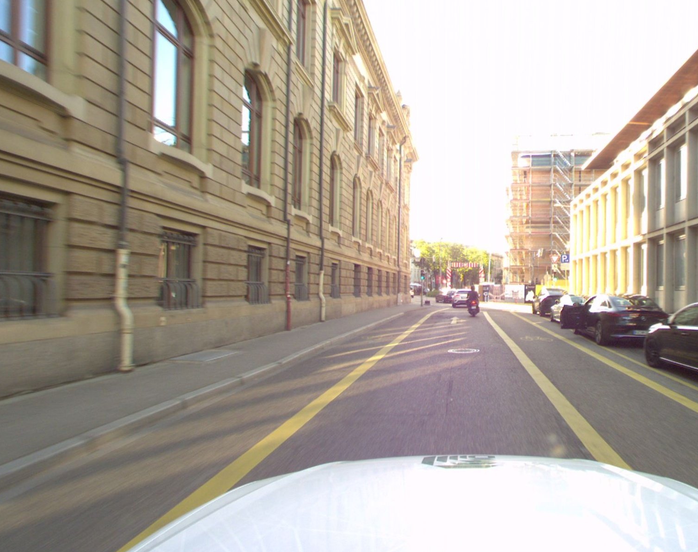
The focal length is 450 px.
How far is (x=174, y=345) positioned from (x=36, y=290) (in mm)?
2624

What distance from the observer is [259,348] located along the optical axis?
11468 mm

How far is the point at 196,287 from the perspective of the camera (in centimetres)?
1103

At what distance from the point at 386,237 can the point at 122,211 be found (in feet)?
91.9

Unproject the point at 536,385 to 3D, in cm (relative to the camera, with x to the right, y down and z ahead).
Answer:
(295, 171, 657)

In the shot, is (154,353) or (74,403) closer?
(74,403)

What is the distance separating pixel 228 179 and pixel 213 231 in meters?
1.53

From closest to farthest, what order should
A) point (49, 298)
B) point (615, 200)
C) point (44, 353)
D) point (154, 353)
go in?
point (44, 353) < point (49, 298) < point (154, 353) < point (615, 200)

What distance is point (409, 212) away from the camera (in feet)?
145

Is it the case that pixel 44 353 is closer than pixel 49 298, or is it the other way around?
pixel 44 353

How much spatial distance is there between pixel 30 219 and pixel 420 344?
8.34 meters

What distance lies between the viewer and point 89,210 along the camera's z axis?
7969 millimetres

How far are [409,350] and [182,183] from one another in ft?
20.3

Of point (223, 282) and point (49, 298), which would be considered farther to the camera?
point (223, 282)

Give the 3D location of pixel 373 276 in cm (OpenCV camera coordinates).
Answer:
(178, 1, 2925)

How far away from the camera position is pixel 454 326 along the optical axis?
17572 mm

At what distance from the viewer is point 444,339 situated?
13093 mm

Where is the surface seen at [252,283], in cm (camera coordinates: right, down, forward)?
(-257, 22, 1377)

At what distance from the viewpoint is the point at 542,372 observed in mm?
7548

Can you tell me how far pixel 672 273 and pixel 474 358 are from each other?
1321cm

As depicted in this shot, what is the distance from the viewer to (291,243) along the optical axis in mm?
15930

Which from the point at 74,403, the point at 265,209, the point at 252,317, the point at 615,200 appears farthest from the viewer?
the point at 615,200

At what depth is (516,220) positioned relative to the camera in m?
54.4
